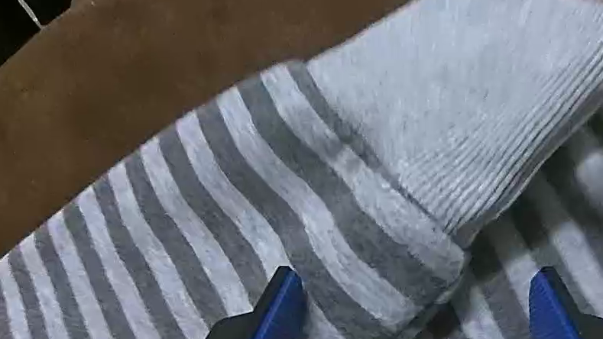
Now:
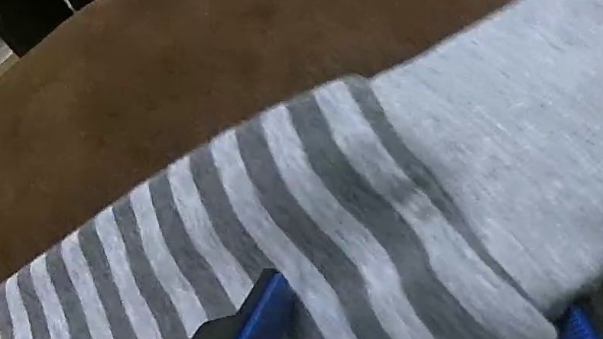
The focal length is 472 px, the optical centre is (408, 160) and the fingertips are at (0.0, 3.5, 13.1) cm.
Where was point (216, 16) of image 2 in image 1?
[179, 20]
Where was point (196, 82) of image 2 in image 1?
[163, 78]
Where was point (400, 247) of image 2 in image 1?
[332, 194]
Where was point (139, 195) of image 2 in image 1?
[116, 173]
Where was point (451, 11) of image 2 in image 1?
[378, 2]
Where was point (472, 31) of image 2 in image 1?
[392, 17]
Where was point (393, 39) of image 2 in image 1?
[329, 29]
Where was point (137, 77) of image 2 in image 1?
[110, 77]
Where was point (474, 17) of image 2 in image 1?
[395, 6]
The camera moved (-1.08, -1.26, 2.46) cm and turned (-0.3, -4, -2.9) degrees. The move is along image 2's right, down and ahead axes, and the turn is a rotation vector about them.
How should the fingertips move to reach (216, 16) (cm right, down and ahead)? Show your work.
Same point in image 1: (179, 20)
Lens distortion: too large to triangulate
Estimated depth: about 18.6 cm
Right of the camera: about -8.3 cm
Down from the camera: about -6.3 cm
Offset = (right, down, depth) - fingertips = (-8.3, -6.3, 18.6) - (0.0, 3.5, 13.1) = (-8.3, -9.8, 5.5) cm
Would closing now pinch that exact spot? no
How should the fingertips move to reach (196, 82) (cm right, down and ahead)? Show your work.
Same point in image 1: (163, 78)
Lens distortion: too large to triangulate
Estimated depth: about 17.2 cm
Right of the camera: about -8.4 cm
Down from the camera: about -3.1 cm
Offset = (right, down, depth) - fingertips = (-8.4, -3.1, 17.2) - (0.0, 3.5, 13.1) = (-8.4, -6.6, 4.1) cm
Would closing now pinch that exact spot? no
